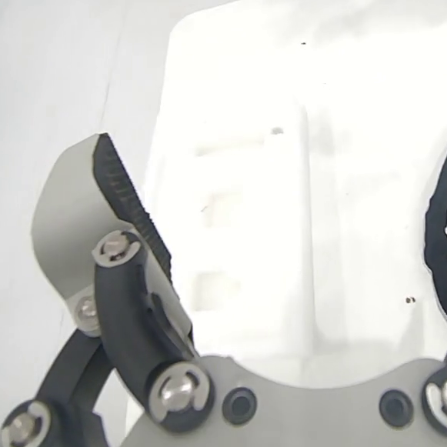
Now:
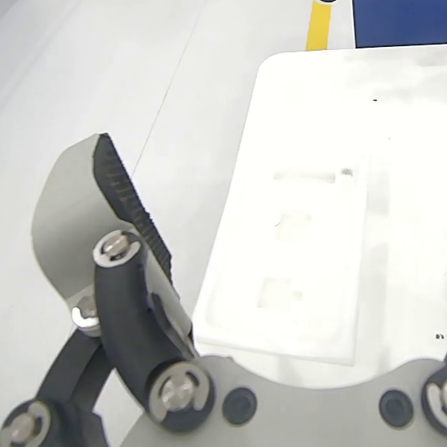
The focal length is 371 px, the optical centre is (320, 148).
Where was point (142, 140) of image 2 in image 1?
hidden
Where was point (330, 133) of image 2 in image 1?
[259, 90]
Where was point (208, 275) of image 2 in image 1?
hidden
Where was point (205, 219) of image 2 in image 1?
hidden
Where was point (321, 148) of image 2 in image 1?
[247, 107]
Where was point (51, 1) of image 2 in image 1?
out of view
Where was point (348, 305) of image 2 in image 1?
[297, 285]
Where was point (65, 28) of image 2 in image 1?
out of view
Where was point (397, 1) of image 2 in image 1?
out of view
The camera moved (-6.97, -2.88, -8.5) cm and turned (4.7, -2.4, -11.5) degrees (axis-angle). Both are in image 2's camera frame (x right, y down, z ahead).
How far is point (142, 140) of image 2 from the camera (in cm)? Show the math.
Match in image 1: hidden, so can't triangulate
Depth ≈ 148.1 cm
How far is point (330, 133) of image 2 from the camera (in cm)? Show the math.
Match in image 1: (259, 90)
Lens distortion: small
Corrected for the turn = (259, 90) rotated by (-4.7, 2.4, 11.5) degrees = (285, 112)
Shift in x = 285 - 330 = -45 px
Pixels from centre = 285 - 320 = -35 px
Depth = (focal length * move right - pixels from centre * move ahead) / shift = (371 * (-6.97) - (-35) * (-8.5)) / (-45) = (-2585.87 - 297.5) / (-45) = -2883.37 / (-45) = 64.1 cm
